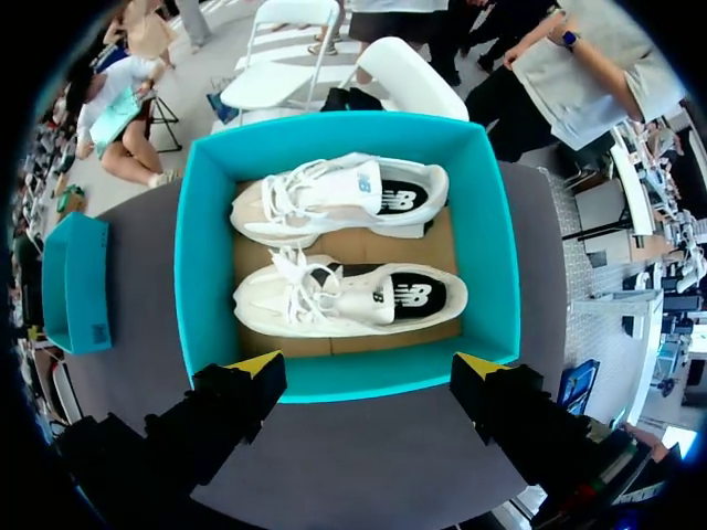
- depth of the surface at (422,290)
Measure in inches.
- 11.8 inches
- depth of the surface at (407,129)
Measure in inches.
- 9.7 inches
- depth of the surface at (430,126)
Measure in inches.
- 9.4 inches
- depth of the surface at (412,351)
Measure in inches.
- 12.0 inches
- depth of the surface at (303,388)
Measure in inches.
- 8.2 inches
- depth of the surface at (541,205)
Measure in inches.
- 15.9 inches
